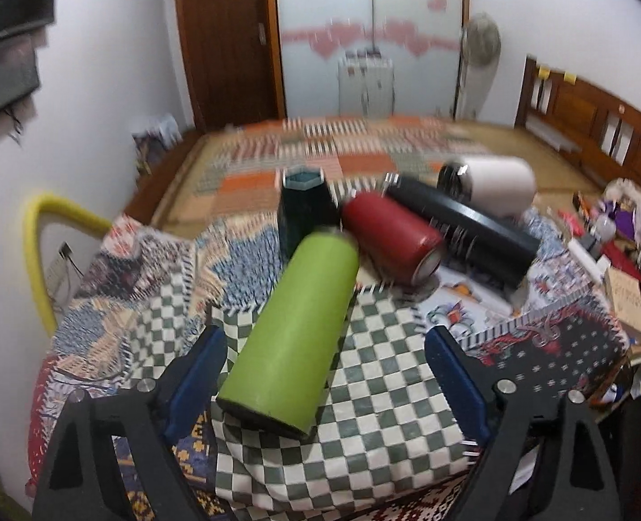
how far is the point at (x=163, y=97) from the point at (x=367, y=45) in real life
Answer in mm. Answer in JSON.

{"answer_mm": 1690}

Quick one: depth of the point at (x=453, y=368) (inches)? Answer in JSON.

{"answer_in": 3.1}

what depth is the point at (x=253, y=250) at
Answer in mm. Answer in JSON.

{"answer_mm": 321}

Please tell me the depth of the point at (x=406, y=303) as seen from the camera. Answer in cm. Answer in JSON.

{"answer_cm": 25.0}

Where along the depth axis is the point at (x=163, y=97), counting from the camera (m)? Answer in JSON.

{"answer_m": 1.736}

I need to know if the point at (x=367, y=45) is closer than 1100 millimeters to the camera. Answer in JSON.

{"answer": false}

